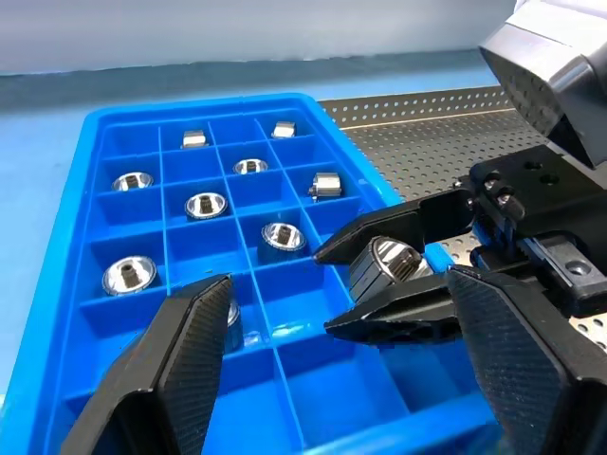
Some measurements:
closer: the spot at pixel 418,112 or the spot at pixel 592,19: The spot at pixel 592,19
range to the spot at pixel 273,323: 24.0 centimeters
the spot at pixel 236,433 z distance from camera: 18.9 centimeters
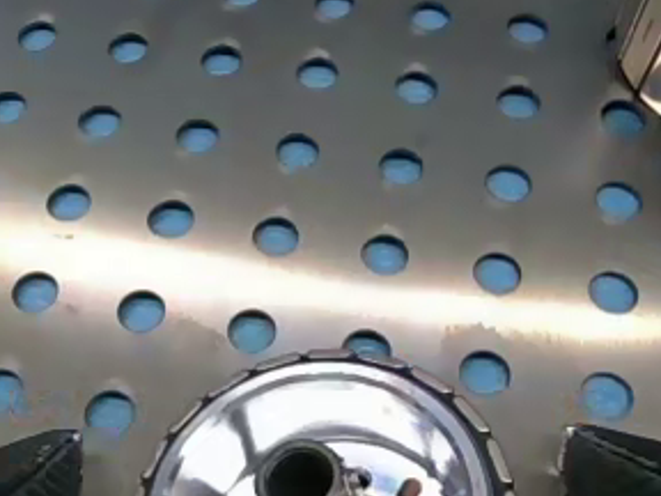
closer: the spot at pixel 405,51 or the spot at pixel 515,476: The spot at pixel 515,476
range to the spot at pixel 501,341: 12.1 centimeters
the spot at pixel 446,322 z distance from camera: 12.3 centimeters
